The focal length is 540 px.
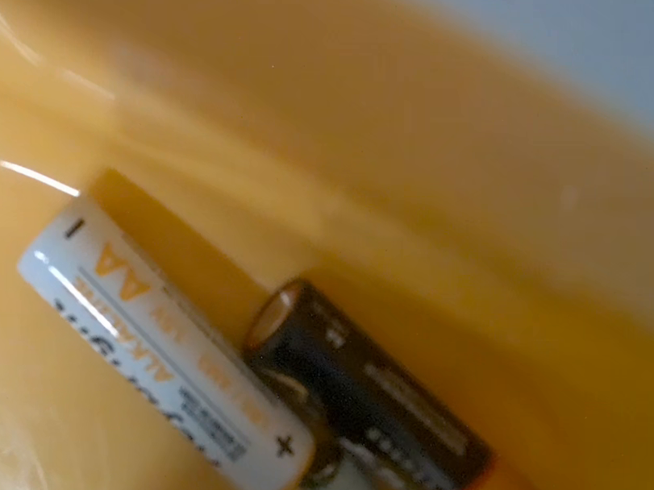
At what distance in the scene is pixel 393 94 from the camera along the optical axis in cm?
8.5

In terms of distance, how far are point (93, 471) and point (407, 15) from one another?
0.079 metres

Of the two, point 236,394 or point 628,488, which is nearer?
point 236,394

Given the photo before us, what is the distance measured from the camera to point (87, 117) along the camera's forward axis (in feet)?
0.240

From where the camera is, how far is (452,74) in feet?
0.284

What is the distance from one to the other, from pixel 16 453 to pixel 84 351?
0.020 metres

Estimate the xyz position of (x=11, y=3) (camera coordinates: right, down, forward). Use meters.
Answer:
(-0.043, -0.031, 0.069)

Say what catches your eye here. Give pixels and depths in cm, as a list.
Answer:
- black-and-gold battery (387, 417): 7.8 cm
- white AA battery (165, 345): 6.9 cm

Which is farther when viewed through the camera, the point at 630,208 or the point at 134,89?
the point at 630,208

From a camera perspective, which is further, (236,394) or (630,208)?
(630,208)

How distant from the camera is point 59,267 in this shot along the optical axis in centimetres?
6.4

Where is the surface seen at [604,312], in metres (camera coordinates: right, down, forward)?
(0.040, 0.010, 0.098)

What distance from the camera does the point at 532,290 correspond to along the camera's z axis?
0.308 ft

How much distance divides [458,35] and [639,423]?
0.064 meters

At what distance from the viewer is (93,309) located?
6.6 centimetres

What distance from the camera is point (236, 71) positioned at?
0.079 metres

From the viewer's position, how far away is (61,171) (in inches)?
2.86
